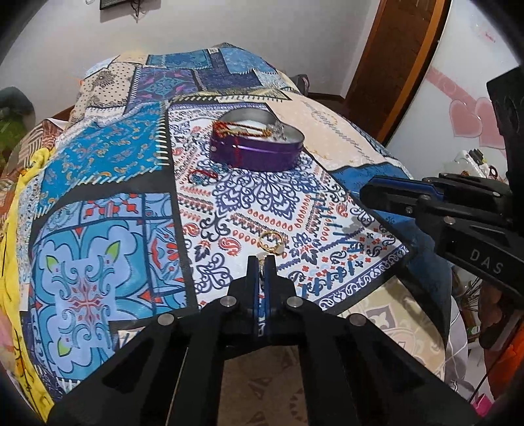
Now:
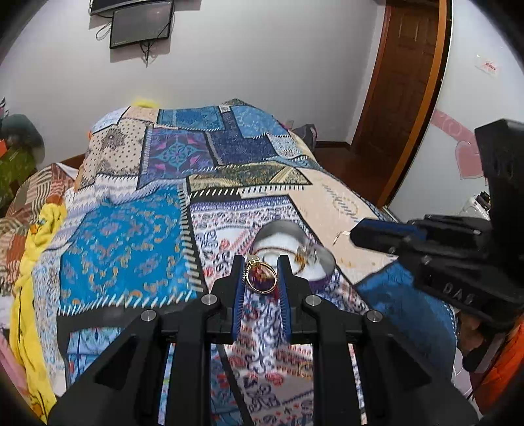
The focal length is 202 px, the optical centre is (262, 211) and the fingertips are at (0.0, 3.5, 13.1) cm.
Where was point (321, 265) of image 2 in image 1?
[288, 137]
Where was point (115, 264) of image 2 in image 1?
[92, 155]
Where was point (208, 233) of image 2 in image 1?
[182, 124]
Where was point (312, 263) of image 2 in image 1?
[278, 137]
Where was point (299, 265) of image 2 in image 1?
[264, 135]
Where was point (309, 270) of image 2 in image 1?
[273, 137]
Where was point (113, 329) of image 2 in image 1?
[75, 203]
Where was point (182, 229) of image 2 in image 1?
[158, 123]
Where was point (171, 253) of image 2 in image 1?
[145, 141]
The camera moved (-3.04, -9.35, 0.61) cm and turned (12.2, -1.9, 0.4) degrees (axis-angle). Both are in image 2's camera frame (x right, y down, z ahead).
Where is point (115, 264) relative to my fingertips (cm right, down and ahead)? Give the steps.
Same point in image 1: (92, 155)
Lens distortion: too large to triangulate
Depth: about 19.4 cm
Right of the camera: about -18.3 cm
Down from the camera: about 6.6 cm
Offset = (right, down, depth) - fingertips = (-18.3, 6.6, 19.4) - (0.0, 3.5, 13.1) = (-18.3, 3.1, 6.3) cm
Between the fingers? no
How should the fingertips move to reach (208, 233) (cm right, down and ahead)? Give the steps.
Same point in image 1: (182, 124)
Lens distortion: too large to triangulate
Depth: about 25.9 cm
Right of the camera: about -7.1 cm
Down from the camera: about 3.0 cm
Offset = (right, down, depth) - fingertips = (-7.1, 3.0, 25.9) - (0.0, 3.5, 13.1) = (-7.1, -0.5, 12.8) cm
Between the fingers? no
